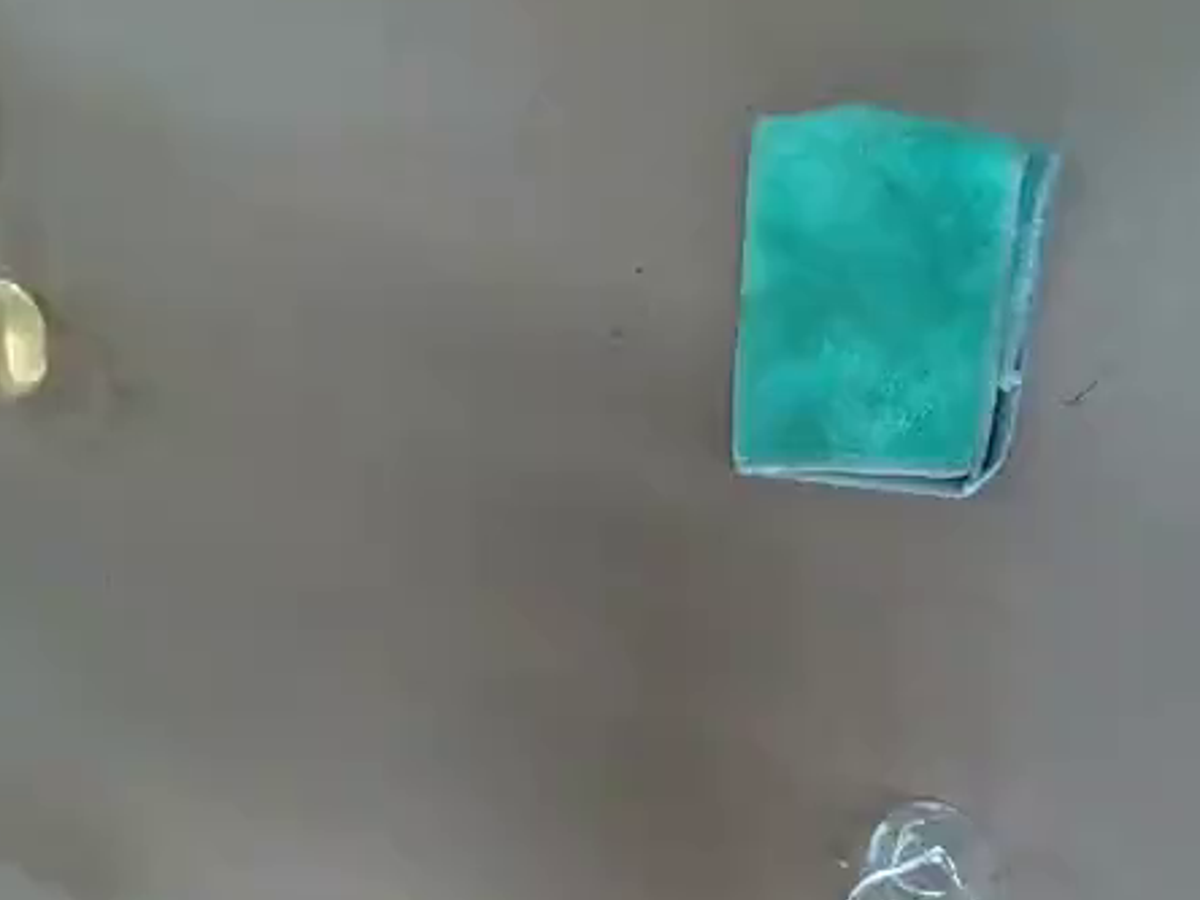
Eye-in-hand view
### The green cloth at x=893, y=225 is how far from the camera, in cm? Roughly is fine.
41 cm

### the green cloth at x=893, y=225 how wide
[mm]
115 mm

